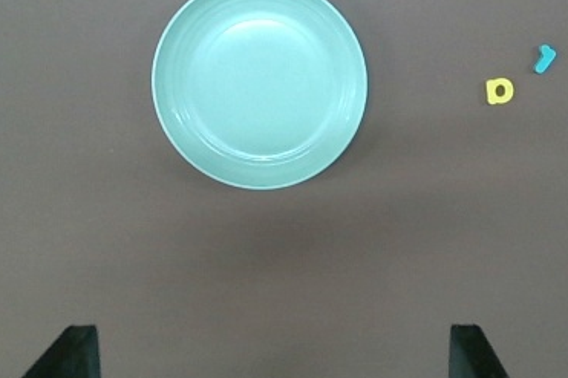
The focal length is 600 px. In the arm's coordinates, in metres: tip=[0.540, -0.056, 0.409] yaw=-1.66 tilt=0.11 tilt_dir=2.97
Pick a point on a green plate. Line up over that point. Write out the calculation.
Green plate: at (259, 69)
Spot straight below the gripper: (307, 94)
Error right in the image ≈ -0.044 m
Error up in the image ≈ 0.024 m
Image right, in the arm's axes = (cos(yaw), sin(yaw)) = (cos(-1.66), sin(-1.66)) = (-0.089, -0.996)
Image up, in the arm's axes = (-sin(yaw), cos(yaw)) = (0.996, -0.089)
Move = error right · image right + error up · image up = -0.044 · (-0.089, -0.996) + 0.024 · (0.996, -0.089) = (0.028, 0.042) m
Goal = tip + move = (0.540, -0.056) + (0.028, 0.042) = (0.568, -0.014) m
Length of the move = √(0.028² + 0.042²) = 0.050 m
Lined up already (within 0.02 m)? 0.050 ≥ 0.02, so no
